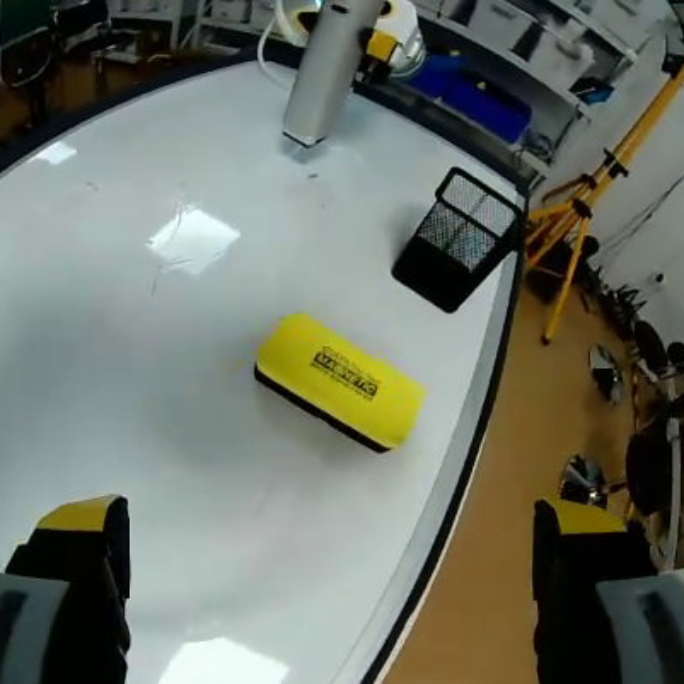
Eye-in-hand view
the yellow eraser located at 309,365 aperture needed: 5.1 cm
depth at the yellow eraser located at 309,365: 22.7 cm
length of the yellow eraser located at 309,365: 10.8 cm
